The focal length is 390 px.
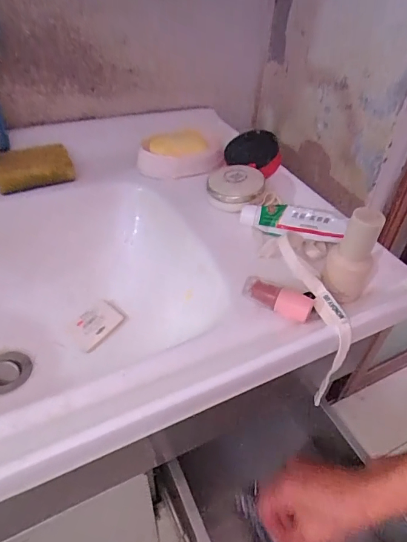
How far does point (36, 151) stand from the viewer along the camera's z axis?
0.486 metres

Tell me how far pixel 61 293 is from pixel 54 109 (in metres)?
0.250

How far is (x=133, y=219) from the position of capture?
20.62 inches

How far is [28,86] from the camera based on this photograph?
1.661 feet

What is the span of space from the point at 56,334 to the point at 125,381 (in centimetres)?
22.8

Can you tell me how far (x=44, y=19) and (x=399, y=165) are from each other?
0.466 m

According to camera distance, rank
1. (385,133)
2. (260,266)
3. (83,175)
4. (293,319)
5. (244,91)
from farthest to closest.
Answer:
1. (244,91)
2. (83,175)
3. (385,133)
4. (260,266)
5. (293,319)

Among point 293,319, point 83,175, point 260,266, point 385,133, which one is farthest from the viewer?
point 83,175

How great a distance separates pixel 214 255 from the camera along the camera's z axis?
17.37 inches

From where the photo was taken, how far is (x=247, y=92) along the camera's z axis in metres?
0.675

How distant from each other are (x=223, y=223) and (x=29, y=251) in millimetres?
249

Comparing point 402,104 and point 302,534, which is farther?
point 402,104

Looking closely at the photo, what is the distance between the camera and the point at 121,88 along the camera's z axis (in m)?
0.549

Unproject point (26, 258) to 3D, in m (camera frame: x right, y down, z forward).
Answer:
(-0.225, -0.015, 0.502)

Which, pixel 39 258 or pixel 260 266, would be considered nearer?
pixel 260 266

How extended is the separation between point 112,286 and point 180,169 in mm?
181

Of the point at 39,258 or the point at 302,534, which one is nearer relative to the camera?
the point at 302,534

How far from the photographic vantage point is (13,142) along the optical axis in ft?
1.723

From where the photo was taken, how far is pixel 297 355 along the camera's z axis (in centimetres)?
31.9

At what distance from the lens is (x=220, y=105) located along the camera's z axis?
72.7 cm

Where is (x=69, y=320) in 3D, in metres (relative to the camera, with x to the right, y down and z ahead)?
(-0.171, 0.063, 0.505)

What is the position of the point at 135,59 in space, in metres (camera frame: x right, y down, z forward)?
(-0.093, -0.290, 0.536)

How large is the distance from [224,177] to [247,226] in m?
0.066
